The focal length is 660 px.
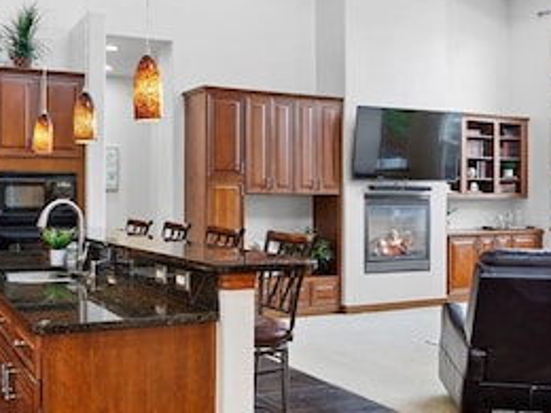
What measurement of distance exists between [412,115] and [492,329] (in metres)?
4.73

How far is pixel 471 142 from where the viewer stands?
32.0 ft

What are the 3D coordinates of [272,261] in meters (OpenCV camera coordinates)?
(-0.02, 0.21, 2.59)

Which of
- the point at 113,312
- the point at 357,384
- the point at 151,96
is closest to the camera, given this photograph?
the point at 113,312

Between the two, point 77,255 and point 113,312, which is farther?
point 77,255

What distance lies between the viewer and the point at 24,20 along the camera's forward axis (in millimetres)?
5971

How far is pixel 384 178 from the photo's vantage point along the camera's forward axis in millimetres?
8059

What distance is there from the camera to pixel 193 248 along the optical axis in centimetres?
311

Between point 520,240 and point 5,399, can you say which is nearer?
point 5,399

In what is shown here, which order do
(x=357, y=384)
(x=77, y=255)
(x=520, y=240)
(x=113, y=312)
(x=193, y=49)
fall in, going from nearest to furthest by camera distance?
1. (x=113, y=312)
2. (x=77, y=255)
3. (x=357, y=384)
4. (x=193, y=49)
5. (x=520, y=240)

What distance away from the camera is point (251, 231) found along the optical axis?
307 inches

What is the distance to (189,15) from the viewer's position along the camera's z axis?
291 inches

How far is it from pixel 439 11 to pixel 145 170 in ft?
14.1

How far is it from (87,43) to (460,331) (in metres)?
4.03

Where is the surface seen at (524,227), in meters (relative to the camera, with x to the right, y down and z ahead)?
(3.51, 0.30, 9.92)

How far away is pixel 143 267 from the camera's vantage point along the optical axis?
10.9 ft

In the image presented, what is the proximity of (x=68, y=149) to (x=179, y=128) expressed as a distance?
1.72 m

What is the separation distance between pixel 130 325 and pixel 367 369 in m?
3.43

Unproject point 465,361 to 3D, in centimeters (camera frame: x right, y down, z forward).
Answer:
(108, 90, 399)

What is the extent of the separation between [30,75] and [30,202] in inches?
45.7

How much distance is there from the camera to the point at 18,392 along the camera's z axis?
2373 mm

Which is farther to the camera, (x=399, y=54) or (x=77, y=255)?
(x=399, y=54)

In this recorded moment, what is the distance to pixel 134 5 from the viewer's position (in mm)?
6976
